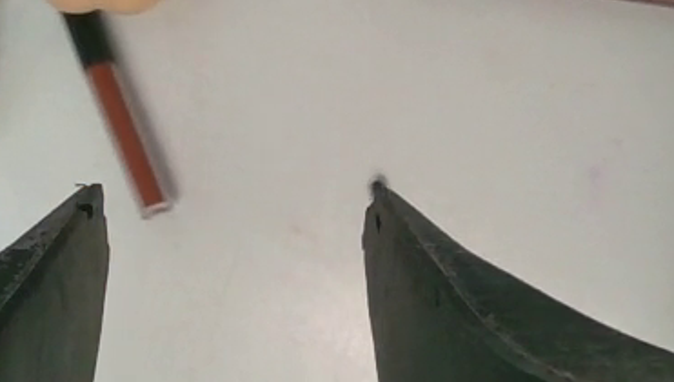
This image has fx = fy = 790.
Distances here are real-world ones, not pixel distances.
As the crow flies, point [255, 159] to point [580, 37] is 5 in.
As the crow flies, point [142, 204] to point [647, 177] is 7 in.
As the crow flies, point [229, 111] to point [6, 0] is 6 in.
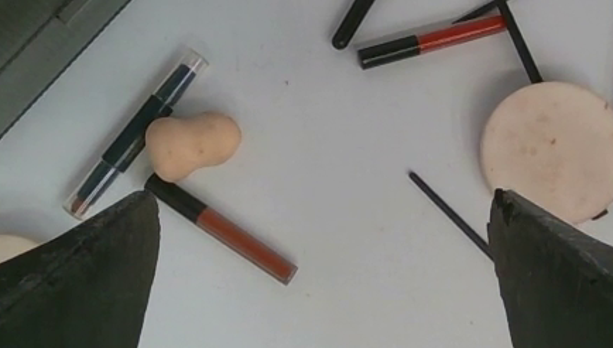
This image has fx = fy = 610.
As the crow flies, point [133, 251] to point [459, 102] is 12 in.
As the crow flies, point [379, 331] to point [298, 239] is 3 in.
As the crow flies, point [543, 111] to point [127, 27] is 10 in.
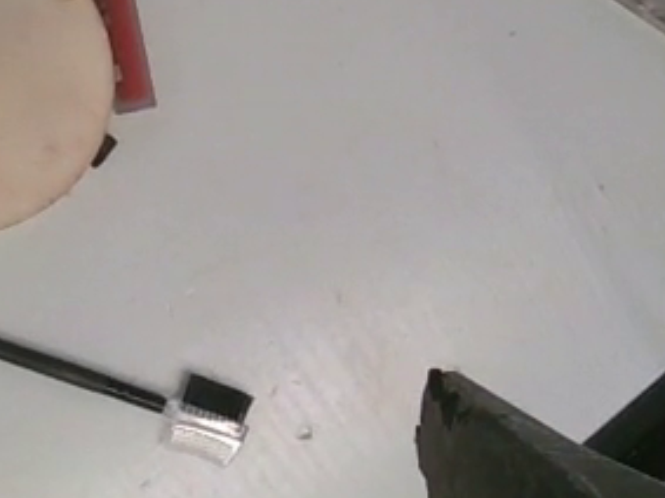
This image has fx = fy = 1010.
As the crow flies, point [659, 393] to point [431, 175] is 5 in.
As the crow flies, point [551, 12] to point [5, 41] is 8 in.
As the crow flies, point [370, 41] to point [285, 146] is 2 in.
